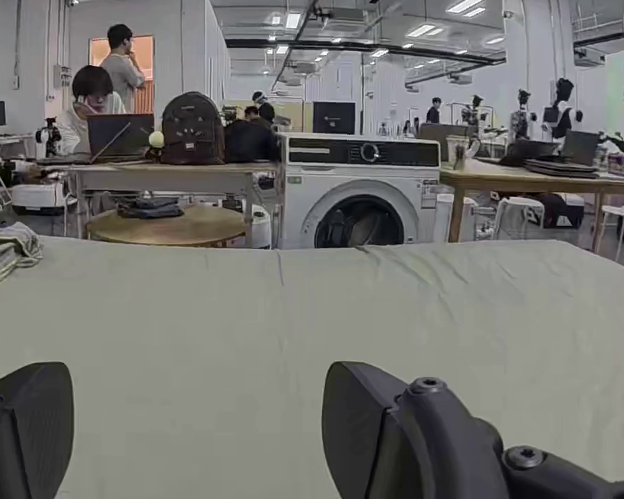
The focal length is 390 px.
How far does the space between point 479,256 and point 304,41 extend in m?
7.699

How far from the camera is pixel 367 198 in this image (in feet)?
4.724

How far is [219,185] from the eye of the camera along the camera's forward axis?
4.774ft

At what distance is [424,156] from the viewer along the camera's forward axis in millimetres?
1423

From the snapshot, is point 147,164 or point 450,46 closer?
point 147,164

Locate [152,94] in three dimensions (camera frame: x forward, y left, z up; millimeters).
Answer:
(5489, 2434, 2432)

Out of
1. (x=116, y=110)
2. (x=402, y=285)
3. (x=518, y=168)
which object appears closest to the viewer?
(x=402, y=285)

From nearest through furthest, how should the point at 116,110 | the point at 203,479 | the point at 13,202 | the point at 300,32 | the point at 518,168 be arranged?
the point at 203,479 < the point at 518,168 < the point at 116,110 < the point at 13,202 < the point at 300,32

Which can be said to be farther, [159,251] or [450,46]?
[450,46]

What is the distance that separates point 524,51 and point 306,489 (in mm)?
7094

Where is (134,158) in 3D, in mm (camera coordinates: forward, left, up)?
(1362, 667, 342)

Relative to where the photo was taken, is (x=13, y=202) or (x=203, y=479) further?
(x=13, y=202)

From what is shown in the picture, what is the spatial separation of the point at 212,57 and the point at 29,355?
669.7cm

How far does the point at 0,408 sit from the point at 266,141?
148.3cm

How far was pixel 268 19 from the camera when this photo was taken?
23.711 ft

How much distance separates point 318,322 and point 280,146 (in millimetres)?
947

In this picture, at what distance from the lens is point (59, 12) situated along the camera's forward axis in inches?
174.14

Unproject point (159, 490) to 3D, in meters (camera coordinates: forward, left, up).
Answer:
(0.287, 0.112, -0.213)

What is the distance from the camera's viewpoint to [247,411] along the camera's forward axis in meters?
0.409

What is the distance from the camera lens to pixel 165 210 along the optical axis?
1835 mm

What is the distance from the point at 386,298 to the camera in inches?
29.13

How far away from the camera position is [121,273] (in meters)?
0.735

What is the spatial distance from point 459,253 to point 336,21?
8098 mm
